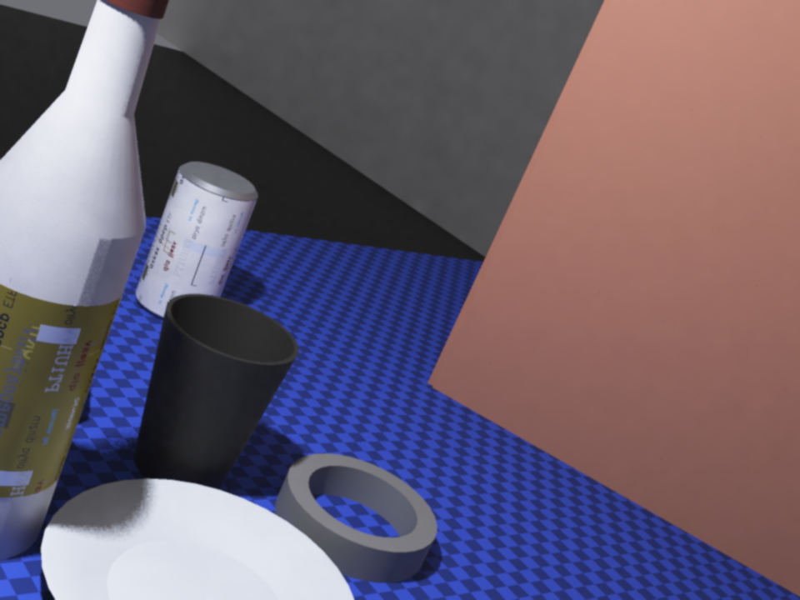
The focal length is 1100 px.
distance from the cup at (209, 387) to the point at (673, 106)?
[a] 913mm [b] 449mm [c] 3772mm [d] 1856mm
[b]
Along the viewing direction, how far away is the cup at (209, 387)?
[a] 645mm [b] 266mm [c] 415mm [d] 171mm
[a]
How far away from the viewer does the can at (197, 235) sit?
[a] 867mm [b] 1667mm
[a]
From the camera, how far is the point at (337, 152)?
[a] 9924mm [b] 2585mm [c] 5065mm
[c]
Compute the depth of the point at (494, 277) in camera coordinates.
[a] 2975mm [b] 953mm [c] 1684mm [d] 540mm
[b]
